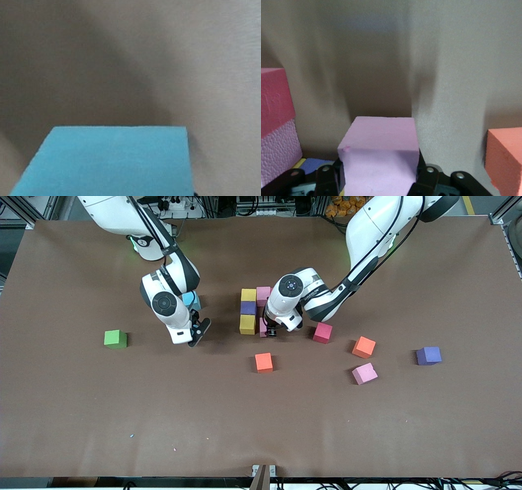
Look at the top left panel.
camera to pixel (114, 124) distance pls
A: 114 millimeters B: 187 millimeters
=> B
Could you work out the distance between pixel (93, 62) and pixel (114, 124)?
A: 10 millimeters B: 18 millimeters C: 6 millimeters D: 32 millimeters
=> D
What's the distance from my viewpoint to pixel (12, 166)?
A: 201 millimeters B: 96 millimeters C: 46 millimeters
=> A
